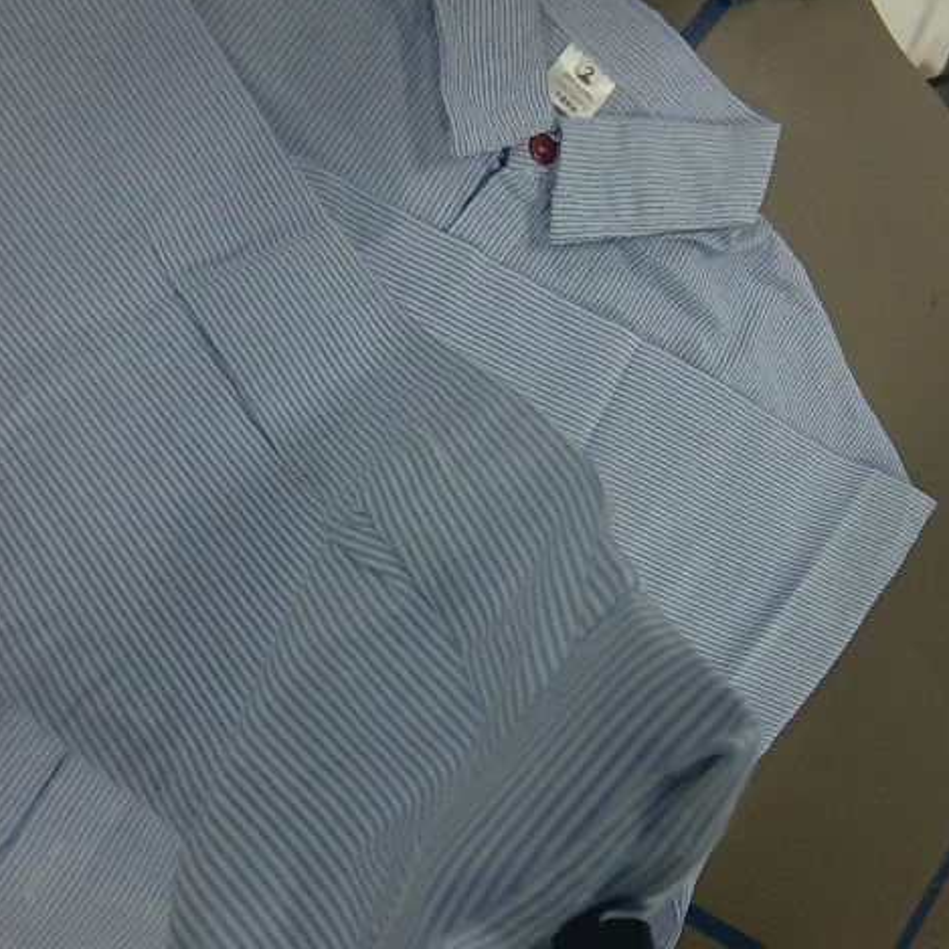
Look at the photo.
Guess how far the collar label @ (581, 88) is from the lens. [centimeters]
38.8 centimeters, roughly.

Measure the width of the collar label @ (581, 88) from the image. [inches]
Looks like 1.0 inches.

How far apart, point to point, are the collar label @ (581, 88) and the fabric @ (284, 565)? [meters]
Somewhere around 0.226 meters.

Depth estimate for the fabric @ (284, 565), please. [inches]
It's 13.5 inches away.

